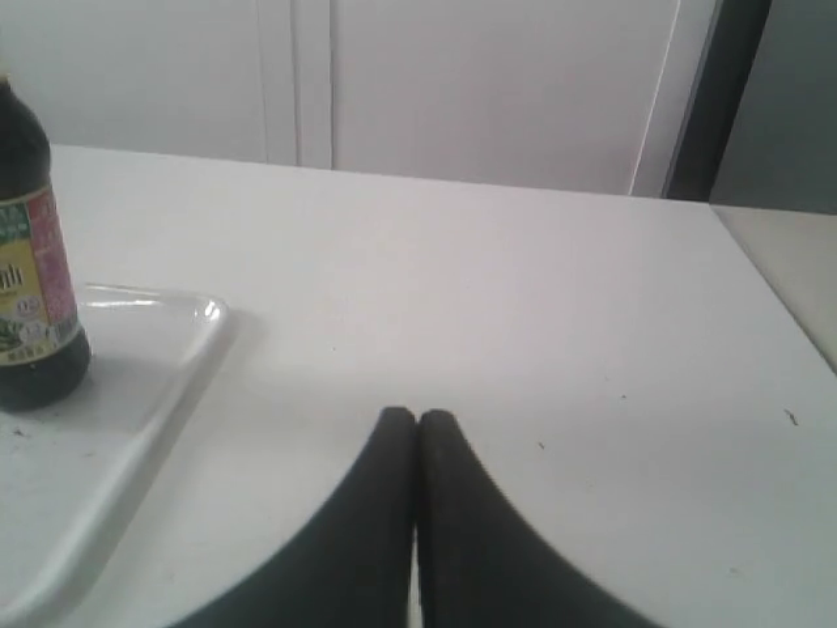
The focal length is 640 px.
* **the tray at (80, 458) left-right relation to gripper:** Left
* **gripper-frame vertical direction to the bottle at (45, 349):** Down
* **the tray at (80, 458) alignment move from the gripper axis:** 17 centimetres to the left / 13 centimetres down
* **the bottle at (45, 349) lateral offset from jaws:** 20 centimetres to the left
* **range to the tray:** 34 centimetres
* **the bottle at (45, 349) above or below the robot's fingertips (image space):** Above
